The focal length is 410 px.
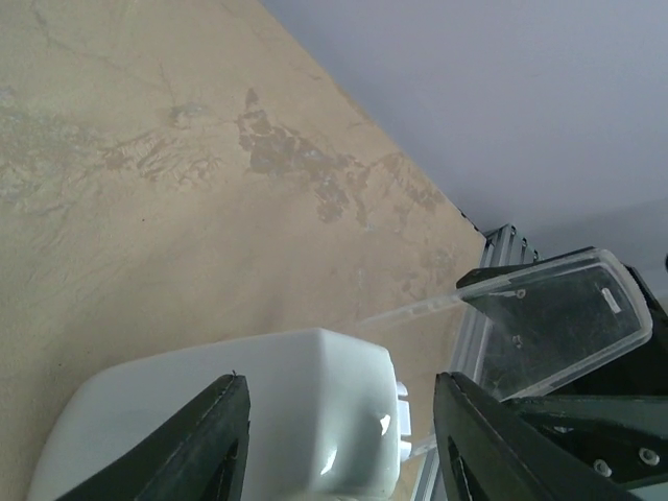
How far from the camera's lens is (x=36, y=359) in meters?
0.227

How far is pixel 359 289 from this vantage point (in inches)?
15.89

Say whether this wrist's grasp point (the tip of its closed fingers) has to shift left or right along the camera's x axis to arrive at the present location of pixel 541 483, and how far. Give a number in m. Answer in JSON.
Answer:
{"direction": "right", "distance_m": 0.024}

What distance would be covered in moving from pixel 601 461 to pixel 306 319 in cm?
22.5

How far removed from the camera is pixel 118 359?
0.251 meters

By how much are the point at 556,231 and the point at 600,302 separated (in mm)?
551

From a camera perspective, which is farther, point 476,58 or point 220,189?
point 476,58

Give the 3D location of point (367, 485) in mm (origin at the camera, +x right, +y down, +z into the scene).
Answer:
(8, 56, 96)

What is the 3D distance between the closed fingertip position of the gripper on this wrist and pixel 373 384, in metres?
0.016

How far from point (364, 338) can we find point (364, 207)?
16.1 cm

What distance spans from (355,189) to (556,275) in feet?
1.033

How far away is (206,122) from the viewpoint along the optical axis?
15.17 inches

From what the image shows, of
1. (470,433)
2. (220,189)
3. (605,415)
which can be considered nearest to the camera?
(470,433)

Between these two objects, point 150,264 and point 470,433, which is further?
point 150,264

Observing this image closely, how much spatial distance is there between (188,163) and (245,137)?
0.077 meters

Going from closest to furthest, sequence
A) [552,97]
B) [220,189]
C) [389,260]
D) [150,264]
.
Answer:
[150,264], [220,189], [389,260], [552,97]

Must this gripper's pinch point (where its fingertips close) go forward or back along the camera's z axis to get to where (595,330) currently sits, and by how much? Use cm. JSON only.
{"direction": "forward", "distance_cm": 6.9}

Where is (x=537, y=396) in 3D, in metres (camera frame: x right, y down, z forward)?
(0.082, 0.059, 0.164)

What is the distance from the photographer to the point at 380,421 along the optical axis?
104mm

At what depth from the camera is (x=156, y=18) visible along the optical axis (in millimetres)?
411

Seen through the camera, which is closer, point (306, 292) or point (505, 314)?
point (505, 314)

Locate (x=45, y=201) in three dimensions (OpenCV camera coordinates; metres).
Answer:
(-0.193, -0.033, 0.268)

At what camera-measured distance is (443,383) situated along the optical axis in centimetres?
8.8

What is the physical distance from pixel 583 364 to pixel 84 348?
0.869 ft

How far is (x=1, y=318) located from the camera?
0.741ft

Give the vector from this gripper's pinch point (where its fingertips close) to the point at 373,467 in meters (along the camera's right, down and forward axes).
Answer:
(0.008, 0.018, 0.003)

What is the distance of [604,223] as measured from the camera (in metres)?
0.617
